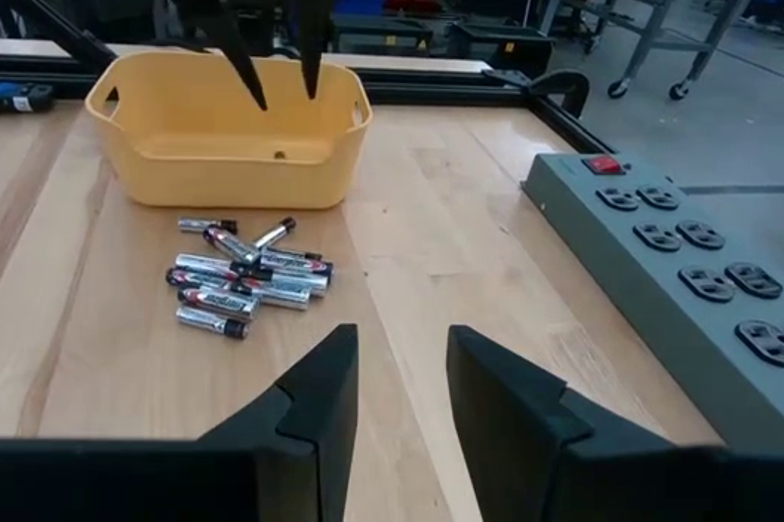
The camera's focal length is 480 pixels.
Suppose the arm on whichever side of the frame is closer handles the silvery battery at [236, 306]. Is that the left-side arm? yes
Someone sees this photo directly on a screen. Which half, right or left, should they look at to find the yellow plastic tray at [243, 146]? left
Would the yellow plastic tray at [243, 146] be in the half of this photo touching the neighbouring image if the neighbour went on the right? no
